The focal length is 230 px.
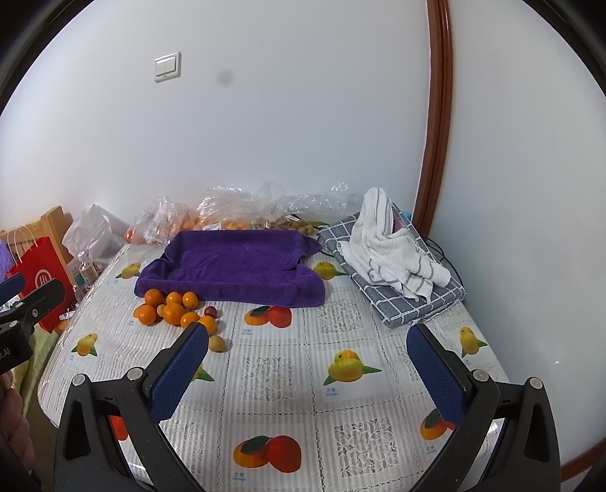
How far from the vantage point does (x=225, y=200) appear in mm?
613

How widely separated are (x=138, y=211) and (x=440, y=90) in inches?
41.44

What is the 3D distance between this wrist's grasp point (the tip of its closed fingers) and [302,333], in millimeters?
259

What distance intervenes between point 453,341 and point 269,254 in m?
0.441

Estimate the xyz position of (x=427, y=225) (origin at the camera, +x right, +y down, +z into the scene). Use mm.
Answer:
(398, -108, 700)

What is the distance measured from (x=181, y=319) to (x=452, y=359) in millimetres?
391

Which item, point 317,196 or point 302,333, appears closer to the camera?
point 302,333

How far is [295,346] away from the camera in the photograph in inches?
13.76

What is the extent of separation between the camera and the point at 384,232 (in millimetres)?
454

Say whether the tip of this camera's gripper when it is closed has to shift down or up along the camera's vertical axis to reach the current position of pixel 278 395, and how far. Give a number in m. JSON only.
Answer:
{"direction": "down", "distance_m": 0.152}

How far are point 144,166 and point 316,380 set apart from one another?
2.486ft

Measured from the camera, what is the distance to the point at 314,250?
571mm

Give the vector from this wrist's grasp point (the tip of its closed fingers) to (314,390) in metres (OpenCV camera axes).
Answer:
(0.008, 0.148, 0.156)

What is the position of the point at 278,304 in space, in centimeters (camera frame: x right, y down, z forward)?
(-5.3, 8.4, 41.8)

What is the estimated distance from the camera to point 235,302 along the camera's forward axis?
1.384 ft

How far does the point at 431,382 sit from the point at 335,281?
1.337 ft

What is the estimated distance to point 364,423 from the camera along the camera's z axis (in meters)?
0.243

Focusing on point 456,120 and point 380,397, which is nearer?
point 380,397

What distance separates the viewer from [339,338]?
36.5 centimetres

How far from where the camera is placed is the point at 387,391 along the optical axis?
10.99 inches

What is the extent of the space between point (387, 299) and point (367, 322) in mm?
58

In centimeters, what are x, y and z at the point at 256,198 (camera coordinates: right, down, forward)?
(-13.9, -16.3, 61.3)

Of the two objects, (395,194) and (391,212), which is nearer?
(391,212)

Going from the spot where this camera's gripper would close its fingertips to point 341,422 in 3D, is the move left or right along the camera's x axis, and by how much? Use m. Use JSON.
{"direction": "right", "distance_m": 0.043}

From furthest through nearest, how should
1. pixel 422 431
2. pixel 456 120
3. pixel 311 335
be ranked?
pixel 456 120 → pixel 311 335 → pixel 422 431

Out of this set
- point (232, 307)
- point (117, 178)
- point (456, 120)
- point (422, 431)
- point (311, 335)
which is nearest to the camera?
point (422, 431)

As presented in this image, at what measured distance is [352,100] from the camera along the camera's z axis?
0.528m
